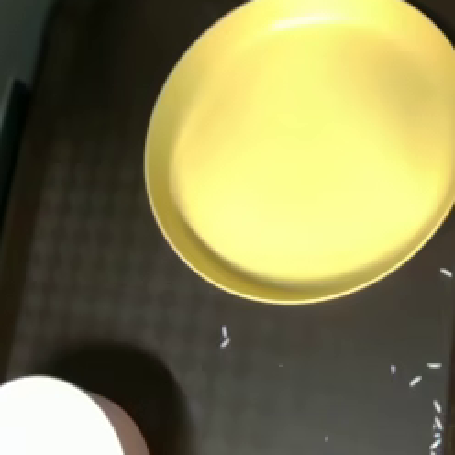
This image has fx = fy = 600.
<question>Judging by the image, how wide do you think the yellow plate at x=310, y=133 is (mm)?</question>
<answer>Approx. 188 mm.</answer>
